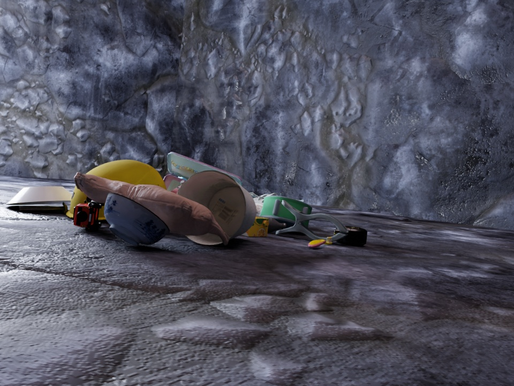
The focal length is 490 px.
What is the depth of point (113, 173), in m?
1.062
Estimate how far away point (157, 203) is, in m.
0.823
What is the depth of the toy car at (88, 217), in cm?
92.6
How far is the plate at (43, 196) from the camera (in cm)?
118.5
